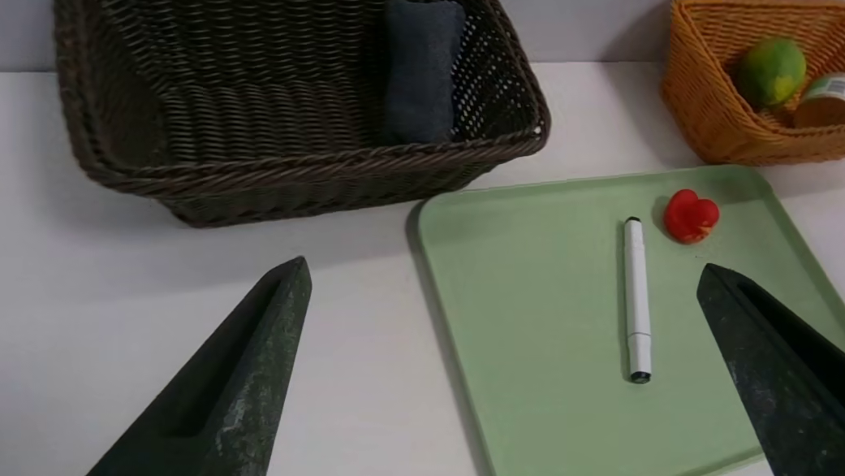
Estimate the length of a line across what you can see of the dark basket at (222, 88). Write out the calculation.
Physical span ≈ 29.6 cm
Edges: (64, 112), (547, 112)
Span in the image = 547 − 64 = 483 px
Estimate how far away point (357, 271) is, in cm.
39.6
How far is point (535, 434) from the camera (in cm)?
36.8
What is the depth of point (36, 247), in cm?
34.7
